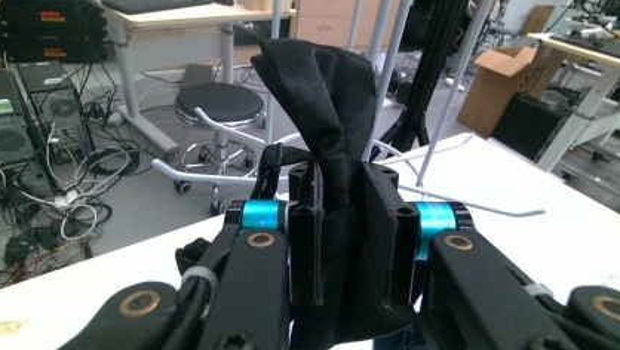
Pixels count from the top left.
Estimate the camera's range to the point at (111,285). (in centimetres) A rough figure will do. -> 34 centimetres.
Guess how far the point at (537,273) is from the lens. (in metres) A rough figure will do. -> 0.43 metres.
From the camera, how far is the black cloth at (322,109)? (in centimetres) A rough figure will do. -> 9 centimetres.
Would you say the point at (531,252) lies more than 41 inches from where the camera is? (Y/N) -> N.
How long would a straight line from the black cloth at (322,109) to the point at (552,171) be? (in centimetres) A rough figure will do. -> 246 centimetres.
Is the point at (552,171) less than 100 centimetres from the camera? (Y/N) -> N.
